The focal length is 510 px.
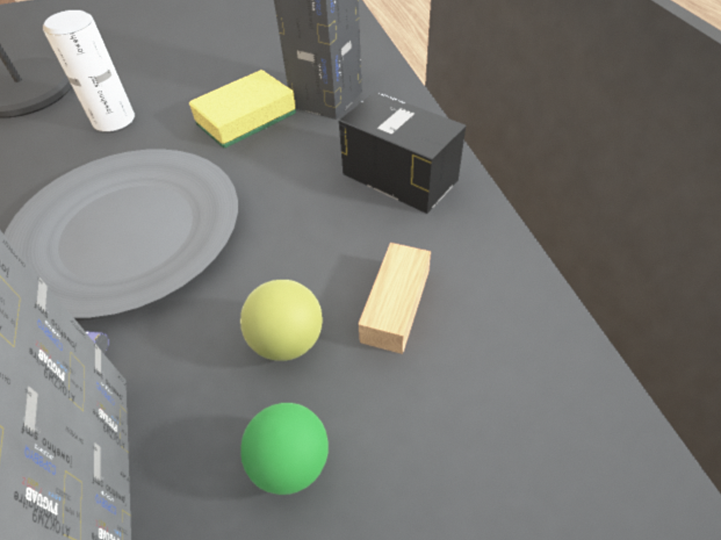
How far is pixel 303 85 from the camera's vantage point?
2.102 feet

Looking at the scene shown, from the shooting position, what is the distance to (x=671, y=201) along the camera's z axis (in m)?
0.634

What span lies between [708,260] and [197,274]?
57.8 cm

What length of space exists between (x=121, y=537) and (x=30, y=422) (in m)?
0.121

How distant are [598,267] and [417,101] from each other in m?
0.397

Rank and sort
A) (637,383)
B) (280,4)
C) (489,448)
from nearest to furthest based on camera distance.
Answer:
1. (489,448)
2. (637,383)
3. (280,4)

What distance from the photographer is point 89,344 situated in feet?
1.228

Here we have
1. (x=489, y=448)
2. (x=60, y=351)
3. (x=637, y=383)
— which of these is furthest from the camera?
(x=637, y=383)

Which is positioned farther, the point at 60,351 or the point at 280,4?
the point at 280,4

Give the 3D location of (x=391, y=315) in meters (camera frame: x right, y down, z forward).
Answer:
(0.026, 0.038, 0.428)

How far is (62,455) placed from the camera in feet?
0.951

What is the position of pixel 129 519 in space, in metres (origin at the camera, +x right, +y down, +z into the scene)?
(-0.162, 0.175, 0.359)

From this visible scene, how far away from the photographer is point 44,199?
55.9 cm

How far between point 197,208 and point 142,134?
180 mm

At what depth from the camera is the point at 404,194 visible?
54.3 cm

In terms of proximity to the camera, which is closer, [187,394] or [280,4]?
[187,394]

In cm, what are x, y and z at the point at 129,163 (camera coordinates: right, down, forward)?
(-26.9, -12.4, 59.6)

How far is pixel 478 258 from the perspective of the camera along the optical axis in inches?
19.74

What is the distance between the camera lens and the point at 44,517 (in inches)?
10.07

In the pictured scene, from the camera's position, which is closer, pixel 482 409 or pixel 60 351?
pixel 60 351

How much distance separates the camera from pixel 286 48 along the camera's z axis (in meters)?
0.612

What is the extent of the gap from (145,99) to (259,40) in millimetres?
209

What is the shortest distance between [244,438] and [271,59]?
23.43 inches
